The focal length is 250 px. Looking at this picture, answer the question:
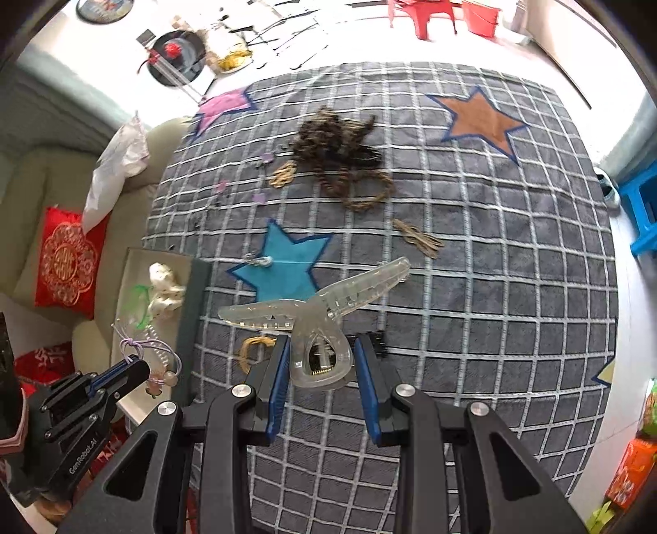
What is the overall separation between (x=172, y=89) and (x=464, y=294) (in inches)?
75.59

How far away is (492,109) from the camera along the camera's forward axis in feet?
0.78

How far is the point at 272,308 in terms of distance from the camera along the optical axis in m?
0.14

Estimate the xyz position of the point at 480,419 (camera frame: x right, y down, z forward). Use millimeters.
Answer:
(47, 41, 56)

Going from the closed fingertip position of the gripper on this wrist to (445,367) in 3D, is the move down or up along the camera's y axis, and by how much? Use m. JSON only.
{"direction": "down", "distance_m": 0.047}

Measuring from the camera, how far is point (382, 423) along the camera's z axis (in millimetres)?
65

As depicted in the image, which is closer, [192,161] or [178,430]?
[178,430]

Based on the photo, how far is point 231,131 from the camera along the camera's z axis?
0.38 meters

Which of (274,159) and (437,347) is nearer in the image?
(437,347)

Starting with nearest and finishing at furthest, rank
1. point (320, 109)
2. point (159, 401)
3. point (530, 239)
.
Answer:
point (530, 239), point (320, 109), point (159, 401)

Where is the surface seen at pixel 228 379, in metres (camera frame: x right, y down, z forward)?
(-0.115, 0.122, 0.280)

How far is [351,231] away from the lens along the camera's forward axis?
26.8 cm

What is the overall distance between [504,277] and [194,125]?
2.017 ft

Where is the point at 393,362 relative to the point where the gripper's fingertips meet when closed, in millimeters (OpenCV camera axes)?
(68, 43, 100)

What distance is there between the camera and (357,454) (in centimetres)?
21.9

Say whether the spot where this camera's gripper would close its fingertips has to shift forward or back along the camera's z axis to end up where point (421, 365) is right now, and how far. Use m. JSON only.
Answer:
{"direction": "forward", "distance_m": 0.090}

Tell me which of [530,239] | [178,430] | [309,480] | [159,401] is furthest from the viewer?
[159,401]

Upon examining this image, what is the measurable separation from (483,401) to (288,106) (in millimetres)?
488

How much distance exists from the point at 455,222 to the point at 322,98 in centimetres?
28.7

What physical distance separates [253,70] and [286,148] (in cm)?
178.8

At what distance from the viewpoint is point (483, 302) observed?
212 mm

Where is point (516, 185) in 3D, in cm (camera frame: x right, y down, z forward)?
(22.9, -11.3, 21.6)

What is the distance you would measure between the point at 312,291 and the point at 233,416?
208mm

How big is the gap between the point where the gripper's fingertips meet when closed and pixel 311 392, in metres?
0.14

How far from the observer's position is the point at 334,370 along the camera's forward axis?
0.12 metres

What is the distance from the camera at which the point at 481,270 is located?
0.22m

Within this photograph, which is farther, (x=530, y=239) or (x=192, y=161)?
(x=192, y=161)
